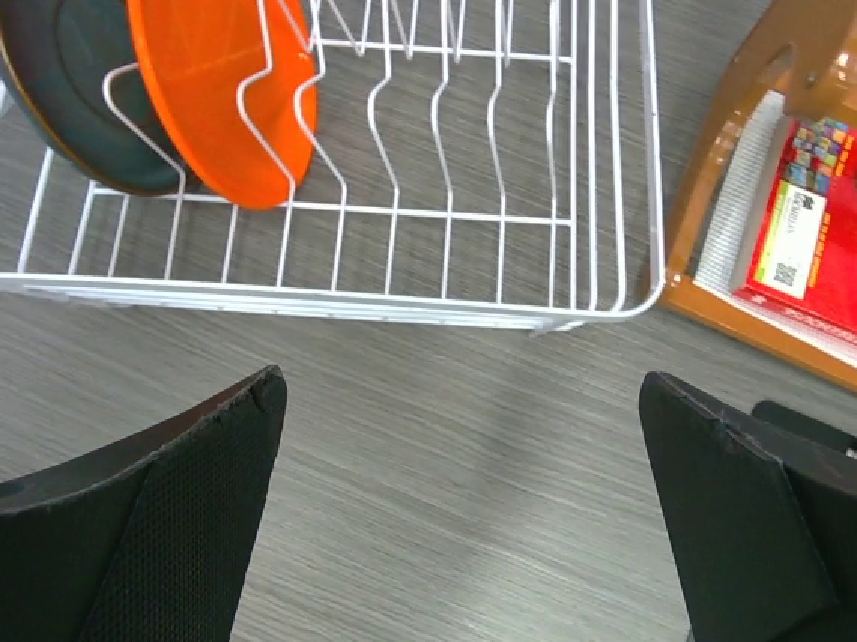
Query: Along the tool's pointing axis, how far past the tip is the dish rack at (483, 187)? Roughly is fine. Reply in plain English.
Result: It's 21cm.
Query: Along the tool's pointing axis, how far past the tip is the orange plate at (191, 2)? Roughly is fine. Reply in plain English.
Result: It's 19cm.
Query: teleop check: sideways distance from claw to the orange plate? Roughly is fine. Reply in plain English.
Result: 12cm to the left.
